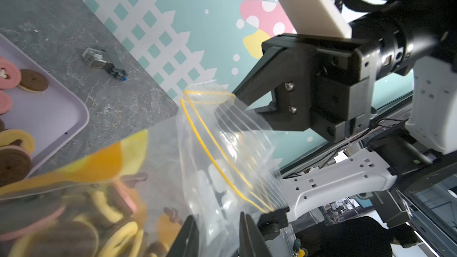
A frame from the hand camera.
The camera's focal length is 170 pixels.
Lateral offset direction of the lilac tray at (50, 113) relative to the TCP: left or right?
Left.
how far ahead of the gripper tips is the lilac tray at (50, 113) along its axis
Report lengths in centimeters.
14.6 centimeters.
